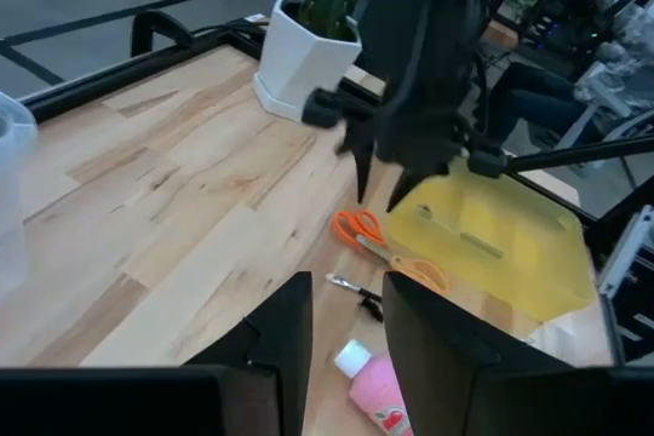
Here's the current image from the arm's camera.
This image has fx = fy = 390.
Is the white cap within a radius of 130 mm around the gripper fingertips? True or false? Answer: False.
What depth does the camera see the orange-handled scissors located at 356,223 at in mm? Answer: About 491 mm.
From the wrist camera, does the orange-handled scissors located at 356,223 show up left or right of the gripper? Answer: Right.
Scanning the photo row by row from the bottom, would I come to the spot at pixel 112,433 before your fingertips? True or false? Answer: True.
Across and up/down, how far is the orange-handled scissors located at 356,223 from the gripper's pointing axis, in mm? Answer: 38 mm right; 114 mm down.
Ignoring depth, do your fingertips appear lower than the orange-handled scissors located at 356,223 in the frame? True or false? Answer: True.
